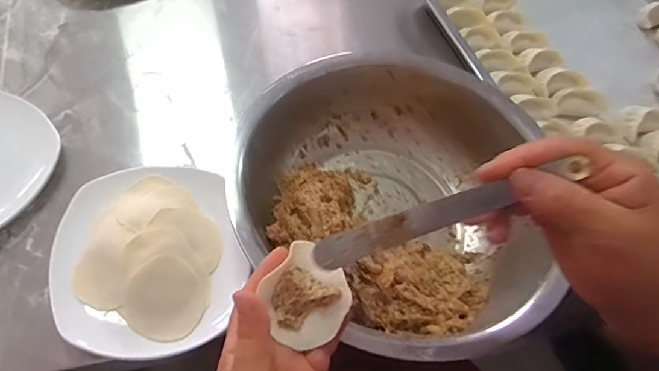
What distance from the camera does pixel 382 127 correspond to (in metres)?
0.538

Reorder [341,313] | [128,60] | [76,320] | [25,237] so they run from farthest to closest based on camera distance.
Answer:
[128,60]
[25,237]
[76,320]
[341,313]

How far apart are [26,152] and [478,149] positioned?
47.0 cm

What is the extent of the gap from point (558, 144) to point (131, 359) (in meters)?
0.343

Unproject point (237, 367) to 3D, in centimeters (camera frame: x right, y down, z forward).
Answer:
(-5.2, 10.0, 27.1)

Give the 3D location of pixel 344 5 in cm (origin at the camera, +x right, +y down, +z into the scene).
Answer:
(1.8, -25.2, 66.4)

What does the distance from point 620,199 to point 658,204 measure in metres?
0.016

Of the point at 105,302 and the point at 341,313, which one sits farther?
the point at 105,302

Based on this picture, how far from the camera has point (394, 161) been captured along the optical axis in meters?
0.534

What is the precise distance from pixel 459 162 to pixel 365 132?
10.0 cm

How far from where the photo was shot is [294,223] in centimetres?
43.5

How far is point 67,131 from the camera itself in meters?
0.495

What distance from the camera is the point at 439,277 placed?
450 mm

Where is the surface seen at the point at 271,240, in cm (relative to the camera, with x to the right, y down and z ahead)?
(-5.5, 4.9, 43.7)

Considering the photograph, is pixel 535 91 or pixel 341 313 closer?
pixel 341 313

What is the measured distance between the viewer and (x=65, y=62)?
0.541m

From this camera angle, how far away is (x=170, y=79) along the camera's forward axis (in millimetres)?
546

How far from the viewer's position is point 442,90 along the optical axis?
50.4 cm

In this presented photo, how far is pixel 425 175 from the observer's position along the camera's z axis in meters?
0.529

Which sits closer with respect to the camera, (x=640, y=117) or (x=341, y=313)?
(x=341, y=313)

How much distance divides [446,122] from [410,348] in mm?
245

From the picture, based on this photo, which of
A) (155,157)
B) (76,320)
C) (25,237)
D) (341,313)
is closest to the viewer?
(341,313)

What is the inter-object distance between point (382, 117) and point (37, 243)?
0.379m
